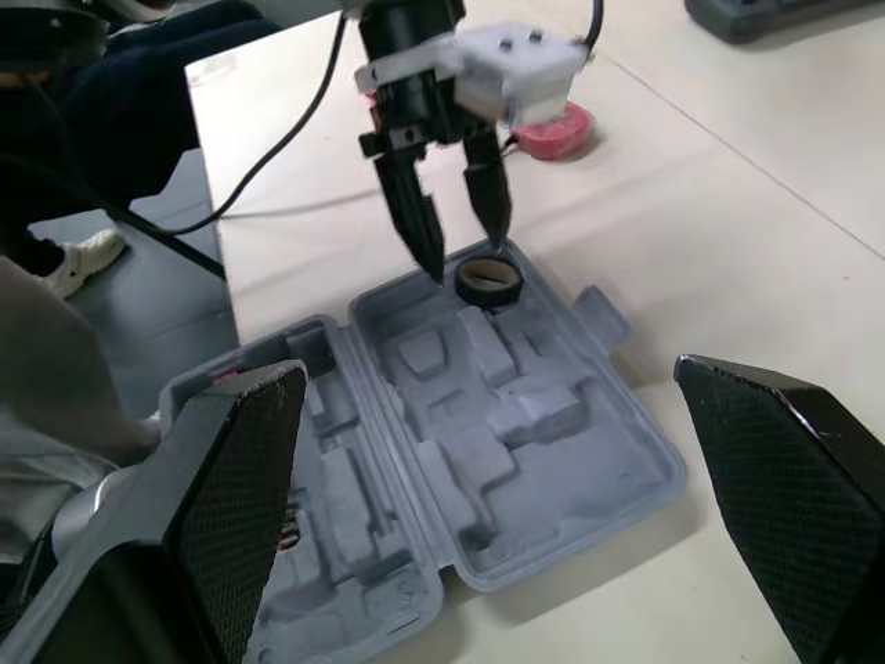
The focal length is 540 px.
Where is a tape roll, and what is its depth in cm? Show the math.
Location: (490, 295)
Edge pixels: (454, 289), (521, 272)
Span in pixels = √((521 − 454)² + (289 − 272)²) = 69 px
Physical span ≈ 4.5 cm
Depth = focal length × physical span / span in pixels = 540 × 4.5 / 69 = 35.2 cm
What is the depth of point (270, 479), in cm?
8.1
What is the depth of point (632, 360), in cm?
31.7
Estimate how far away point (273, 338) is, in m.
0.347
